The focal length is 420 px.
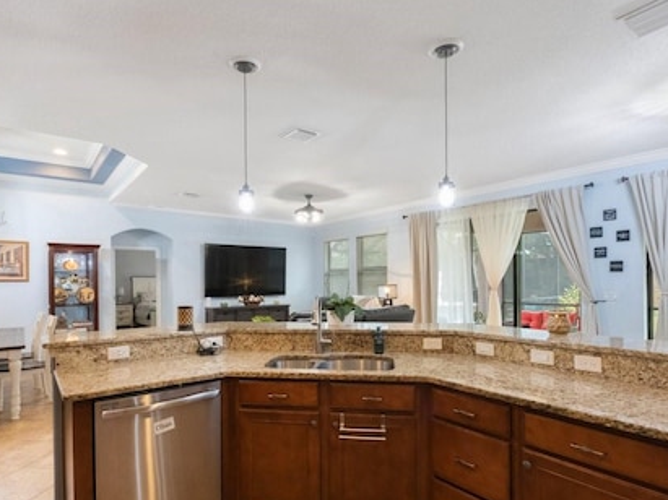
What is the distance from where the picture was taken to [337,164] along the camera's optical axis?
4661 millimetres

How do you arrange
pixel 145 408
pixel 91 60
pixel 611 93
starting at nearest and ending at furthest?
pixel 145 408, pixel 91 60, pixel 611 93

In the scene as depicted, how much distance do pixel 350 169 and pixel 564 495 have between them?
3.84 meters

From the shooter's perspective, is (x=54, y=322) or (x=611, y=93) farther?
(x=54, y=322)

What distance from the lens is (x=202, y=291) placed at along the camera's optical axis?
751 centimetres

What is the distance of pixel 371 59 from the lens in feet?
8.14

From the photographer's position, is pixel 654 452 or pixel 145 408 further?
pixel 145 408

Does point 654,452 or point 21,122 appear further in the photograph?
point 21,122

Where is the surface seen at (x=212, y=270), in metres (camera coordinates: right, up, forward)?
(-2.25, -0.40, 7.58)

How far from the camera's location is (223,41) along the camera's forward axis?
2.27 meters

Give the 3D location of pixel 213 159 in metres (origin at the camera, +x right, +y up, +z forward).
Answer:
(-1.27, 0.93, 4.43)

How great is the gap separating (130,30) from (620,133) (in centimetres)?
395

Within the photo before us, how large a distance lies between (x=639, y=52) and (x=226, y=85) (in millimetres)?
2412

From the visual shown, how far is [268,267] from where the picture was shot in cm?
826

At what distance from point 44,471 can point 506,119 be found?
173 inches

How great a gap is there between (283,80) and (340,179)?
2.64 metres

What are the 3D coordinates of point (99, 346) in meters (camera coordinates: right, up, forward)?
(-1.41, -0.59, 2.42)

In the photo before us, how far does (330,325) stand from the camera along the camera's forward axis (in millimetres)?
2961

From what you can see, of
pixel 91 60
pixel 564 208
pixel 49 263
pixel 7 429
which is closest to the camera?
pixel 91 60

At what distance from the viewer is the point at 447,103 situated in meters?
3.12

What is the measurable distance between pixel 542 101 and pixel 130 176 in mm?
4662

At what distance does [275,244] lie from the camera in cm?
862

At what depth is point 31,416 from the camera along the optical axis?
3998 mm
